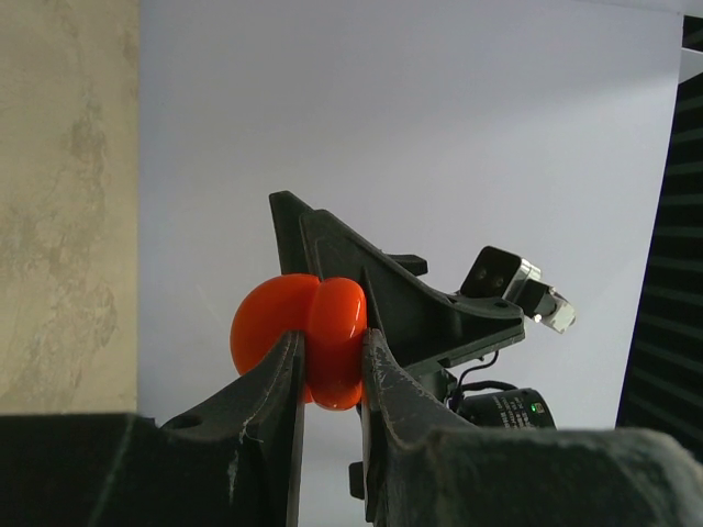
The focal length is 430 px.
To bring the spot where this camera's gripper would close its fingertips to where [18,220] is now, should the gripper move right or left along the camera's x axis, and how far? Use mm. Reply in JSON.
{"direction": "left", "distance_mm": 279}

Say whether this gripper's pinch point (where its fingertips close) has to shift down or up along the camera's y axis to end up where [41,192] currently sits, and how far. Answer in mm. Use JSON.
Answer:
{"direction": "up", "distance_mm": 93}

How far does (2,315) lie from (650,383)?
2941 millimetres

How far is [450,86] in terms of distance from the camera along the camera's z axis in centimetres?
70.9

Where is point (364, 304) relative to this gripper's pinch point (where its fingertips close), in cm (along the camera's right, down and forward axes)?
(1.1, -1.2, 0.3)

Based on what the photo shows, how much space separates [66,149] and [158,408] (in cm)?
42.9

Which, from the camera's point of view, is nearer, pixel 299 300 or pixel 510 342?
pixel 299 300

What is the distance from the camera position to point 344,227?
0.188 meters

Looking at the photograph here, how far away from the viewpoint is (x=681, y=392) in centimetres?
224.6

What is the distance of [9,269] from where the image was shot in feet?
1.143

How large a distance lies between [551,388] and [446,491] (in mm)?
875

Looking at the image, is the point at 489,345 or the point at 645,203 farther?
the point at 645,203

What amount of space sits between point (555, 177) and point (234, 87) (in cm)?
56.4

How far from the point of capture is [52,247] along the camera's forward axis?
40.9cm

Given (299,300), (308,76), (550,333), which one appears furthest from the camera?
(550,333)

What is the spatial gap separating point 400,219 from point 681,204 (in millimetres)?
2307

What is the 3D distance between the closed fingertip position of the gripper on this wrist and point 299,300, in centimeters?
2.1

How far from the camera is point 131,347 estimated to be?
2.032 ft

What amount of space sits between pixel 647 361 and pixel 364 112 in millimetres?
2554

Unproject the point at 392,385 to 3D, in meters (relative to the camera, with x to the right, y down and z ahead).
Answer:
(0.008, 0.026, 0.092)

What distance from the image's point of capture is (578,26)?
734 mm

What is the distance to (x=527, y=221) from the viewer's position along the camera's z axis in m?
0.758

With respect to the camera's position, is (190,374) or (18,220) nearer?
(18,220)

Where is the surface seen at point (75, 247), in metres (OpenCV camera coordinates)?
(-0.300, -0.021, 0.450)

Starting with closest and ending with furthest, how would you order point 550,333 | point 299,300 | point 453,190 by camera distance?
point 299,300 → point 453,190 → point 550,333

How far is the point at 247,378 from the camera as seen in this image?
97mm

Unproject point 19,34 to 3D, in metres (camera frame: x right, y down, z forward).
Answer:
(-0.281, -0.194, 0.352)
